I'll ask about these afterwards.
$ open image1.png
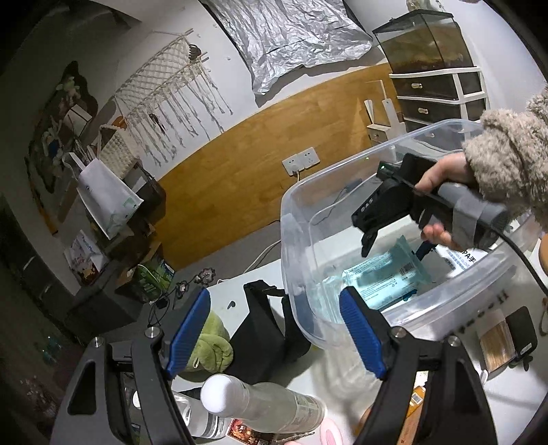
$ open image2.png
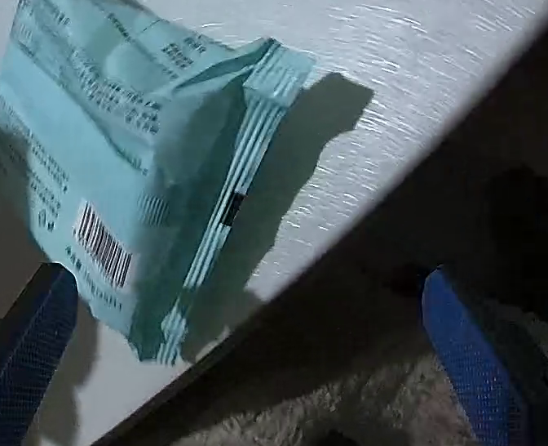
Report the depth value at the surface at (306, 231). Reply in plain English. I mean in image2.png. About 144 mm.
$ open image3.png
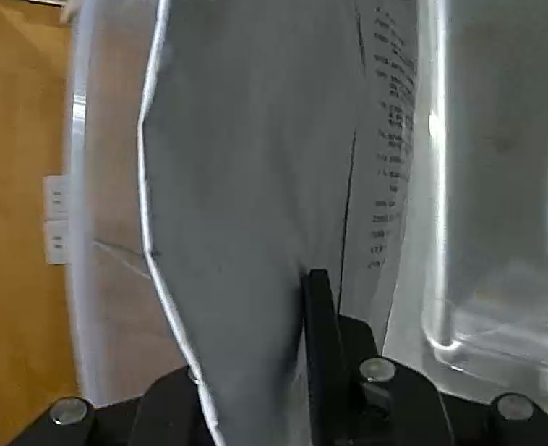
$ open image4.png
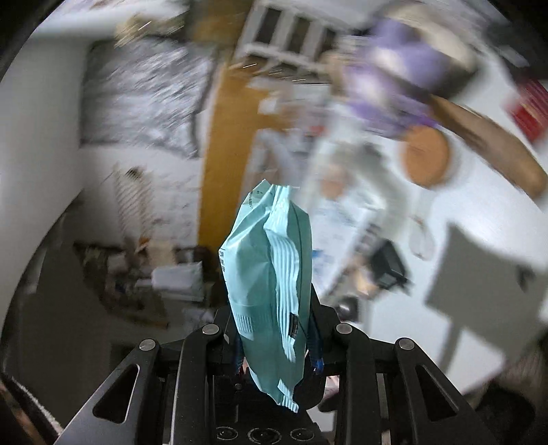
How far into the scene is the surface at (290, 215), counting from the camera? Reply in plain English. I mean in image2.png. Maybe 146 mm.
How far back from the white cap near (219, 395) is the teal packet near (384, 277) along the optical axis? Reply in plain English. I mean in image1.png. 173 mm, approximately.
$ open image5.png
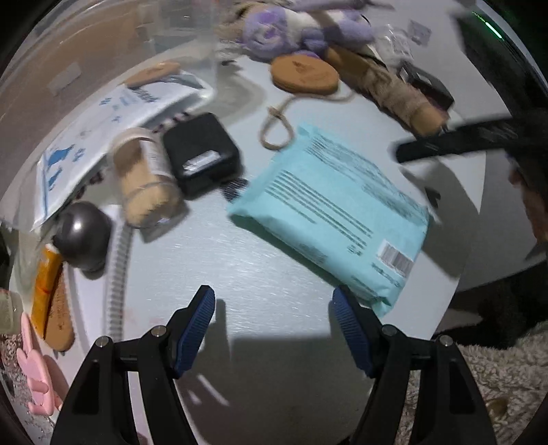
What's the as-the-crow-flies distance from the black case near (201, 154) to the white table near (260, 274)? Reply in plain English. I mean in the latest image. Best guess: 103 mm.
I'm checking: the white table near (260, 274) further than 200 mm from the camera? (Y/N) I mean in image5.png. N.
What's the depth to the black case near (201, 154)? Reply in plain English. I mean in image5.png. 151 mm, roughly.
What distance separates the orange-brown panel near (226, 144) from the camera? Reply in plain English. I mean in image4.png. The camera is 1082 mm from the orange-brown panel near (226, 144).
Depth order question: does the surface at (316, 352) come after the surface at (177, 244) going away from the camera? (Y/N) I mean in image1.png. N.
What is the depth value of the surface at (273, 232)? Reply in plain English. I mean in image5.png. Somewhere near 149 mm.
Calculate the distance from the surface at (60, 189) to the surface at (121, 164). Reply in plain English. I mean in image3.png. Roughly 725 mm.
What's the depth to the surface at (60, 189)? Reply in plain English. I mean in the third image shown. Close to 784 mm.
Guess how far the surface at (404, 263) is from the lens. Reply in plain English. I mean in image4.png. Approximately 299 mm.
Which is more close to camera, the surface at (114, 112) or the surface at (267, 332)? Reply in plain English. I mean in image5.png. The surface at (267, 332) is nearer the lens.
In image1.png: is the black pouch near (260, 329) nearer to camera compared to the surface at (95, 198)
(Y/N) Y.
